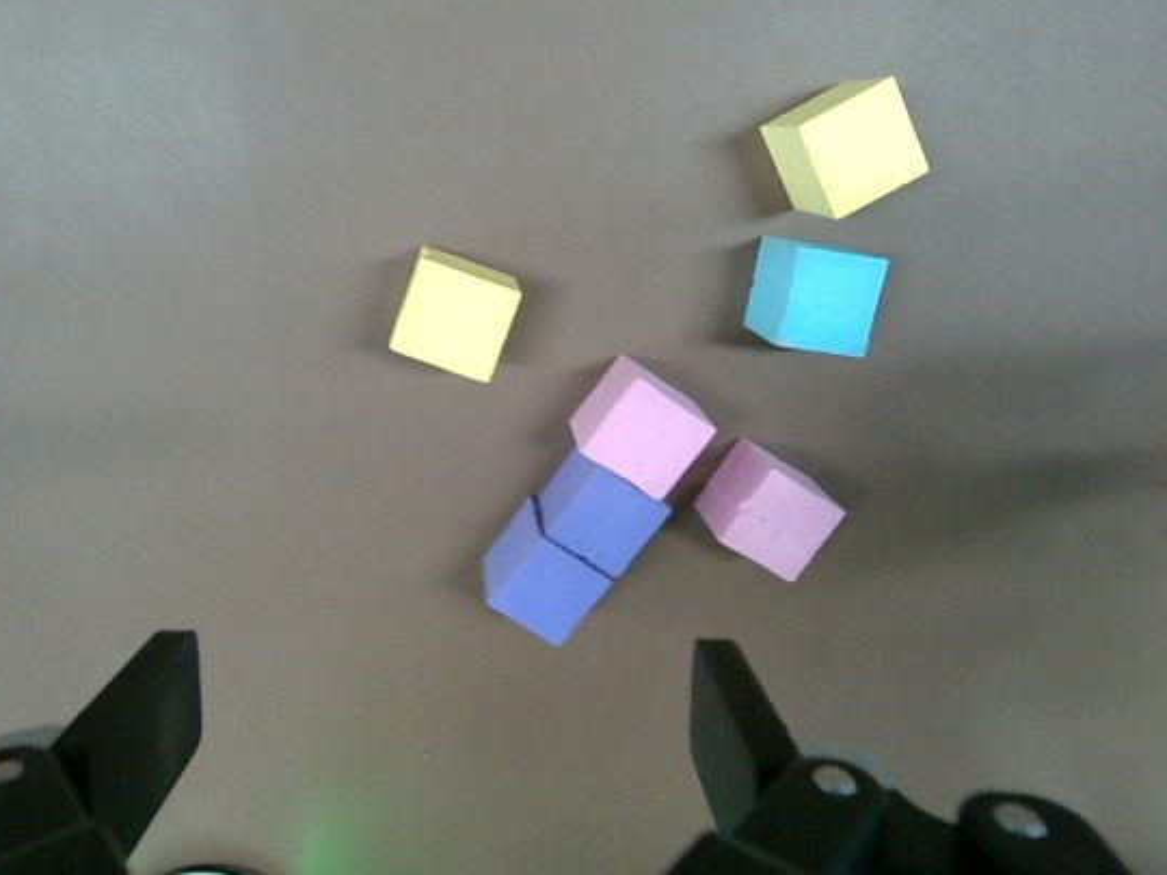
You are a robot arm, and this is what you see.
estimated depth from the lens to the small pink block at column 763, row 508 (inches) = 21.3
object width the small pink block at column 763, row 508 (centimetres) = 8.2
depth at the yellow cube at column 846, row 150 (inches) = 18.8
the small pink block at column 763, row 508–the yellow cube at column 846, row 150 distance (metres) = 0.227
